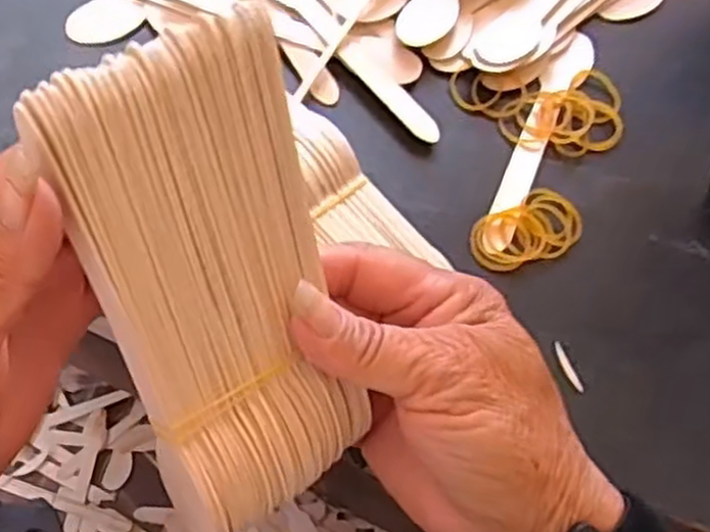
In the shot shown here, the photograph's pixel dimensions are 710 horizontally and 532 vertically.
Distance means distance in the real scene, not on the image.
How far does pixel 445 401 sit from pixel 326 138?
193 millimetres

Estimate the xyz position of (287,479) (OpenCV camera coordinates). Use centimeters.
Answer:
(-2.3, 7.4, 25.2)

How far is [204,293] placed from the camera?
0.221m

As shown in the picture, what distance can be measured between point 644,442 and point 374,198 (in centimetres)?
17.3

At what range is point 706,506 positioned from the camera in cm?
38.3

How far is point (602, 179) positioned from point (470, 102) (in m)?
0.084

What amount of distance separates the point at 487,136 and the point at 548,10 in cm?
9.3

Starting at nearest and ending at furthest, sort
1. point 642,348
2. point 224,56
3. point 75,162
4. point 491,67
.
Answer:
point 75,162 → point 224,56 → point 642,348 → point 491,67

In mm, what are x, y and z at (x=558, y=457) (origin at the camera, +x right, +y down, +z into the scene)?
(62, 62, 249)

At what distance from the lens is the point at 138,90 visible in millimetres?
196

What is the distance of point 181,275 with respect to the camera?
21.4 cm

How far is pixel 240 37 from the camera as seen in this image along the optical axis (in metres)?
0.215

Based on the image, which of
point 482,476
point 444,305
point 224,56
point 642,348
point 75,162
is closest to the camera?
point 75,162

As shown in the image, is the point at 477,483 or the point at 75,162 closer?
the point at 75,162

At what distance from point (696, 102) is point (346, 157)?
0.237 m

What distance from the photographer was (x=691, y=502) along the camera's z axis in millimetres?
382

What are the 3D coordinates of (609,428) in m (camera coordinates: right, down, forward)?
(0.117, 0.080, 0.385)

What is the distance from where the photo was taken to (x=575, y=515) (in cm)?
24.6

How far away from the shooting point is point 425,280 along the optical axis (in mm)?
268

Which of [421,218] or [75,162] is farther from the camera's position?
[421,218]

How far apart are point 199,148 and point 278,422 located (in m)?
0.095

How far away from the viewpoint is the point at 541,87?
479mm

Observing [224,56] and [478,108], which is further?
[478,108]
